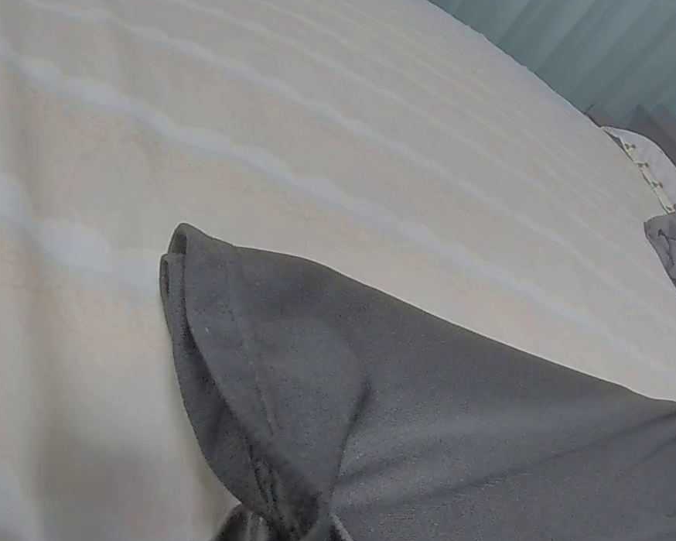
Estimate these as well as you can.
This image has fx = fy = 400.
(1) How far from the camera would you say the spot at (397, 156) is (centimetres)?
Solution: The distance from the camera to the spot at (397, 156) is 24.7 centimetres.
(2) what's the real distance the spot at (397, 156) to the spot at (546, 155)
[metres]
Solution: A string stretched from the spot at (397, 156) to the spot at (546, 155) would measure 0.330 metres.
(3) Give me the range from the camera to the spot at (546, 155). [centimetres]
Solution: Along the camera's viewing axis, the spot at (546, 155) is 47.7 centimetres out.
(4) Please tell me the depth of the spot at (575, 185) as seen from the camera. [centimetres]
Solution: From where the picture was taken, the spot at (575, 185) is about 47.3 centimetres away.
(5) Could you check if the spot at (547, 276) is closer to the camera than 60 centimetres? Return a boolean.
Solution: true
